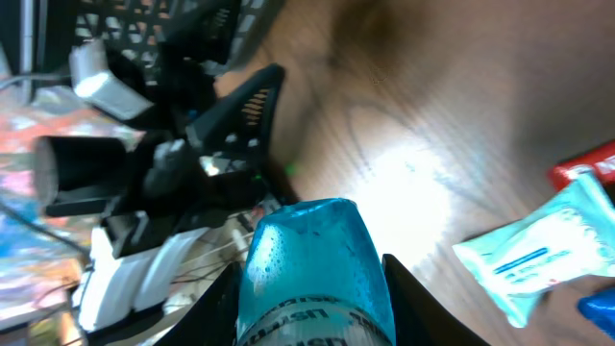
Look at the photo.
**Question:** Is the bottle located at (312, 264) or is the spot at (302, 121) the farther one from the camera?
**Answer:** the spot at (302, 121)

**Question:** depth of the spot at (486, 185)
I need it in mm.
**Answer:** 300 mm

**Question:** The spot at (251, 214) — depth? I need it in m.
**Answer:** 0.456 m

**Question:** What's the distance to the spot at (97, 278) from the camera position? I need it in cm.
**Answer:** 34.5 cm

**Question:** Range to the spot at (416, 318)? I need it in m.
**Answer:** 0.066 m

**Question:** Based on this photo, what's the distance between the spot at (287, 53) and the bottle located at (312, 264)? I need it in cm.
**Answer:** 40.5 cm

